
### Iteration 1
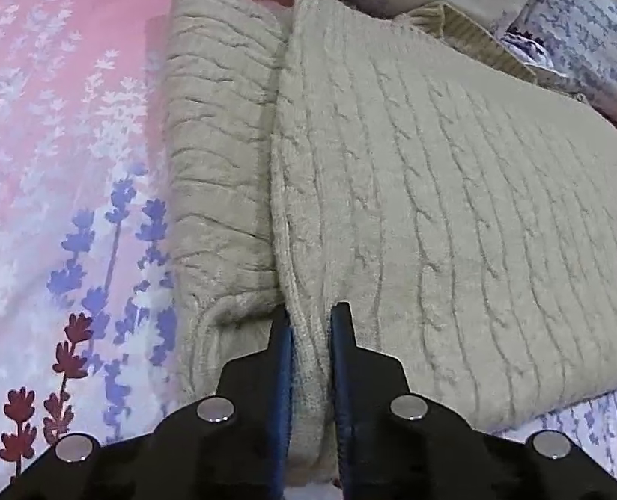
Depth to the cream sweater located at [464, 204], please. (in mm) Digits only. 170
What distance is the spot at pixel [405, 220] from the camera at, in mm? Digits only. 155
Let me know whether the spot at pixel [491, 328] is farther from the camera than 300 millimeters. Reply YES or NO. NO.

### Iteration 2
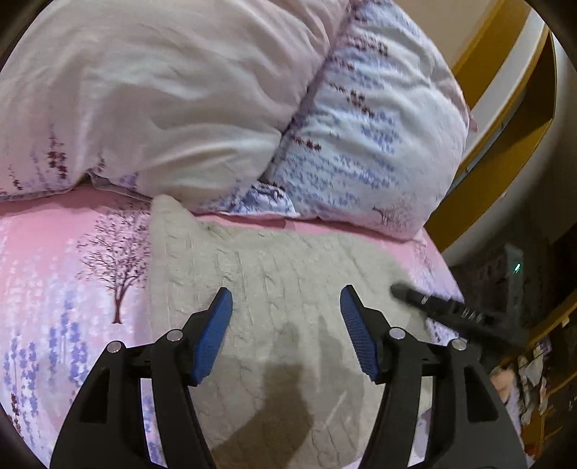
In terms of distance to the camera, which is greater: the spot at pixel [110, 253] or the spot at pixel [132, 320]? spot at pixel [110, 253]
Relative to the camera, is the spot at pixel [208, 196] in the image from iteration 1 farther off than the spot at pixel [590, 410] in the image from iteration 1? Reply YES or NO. NO.
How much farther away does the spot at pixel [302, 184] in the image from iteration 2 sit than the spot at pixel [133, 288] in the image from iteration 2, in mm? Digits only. 132
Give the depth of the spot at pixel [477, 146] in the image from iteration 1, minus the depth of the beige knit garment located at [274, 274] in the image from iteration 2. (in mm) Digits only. 27
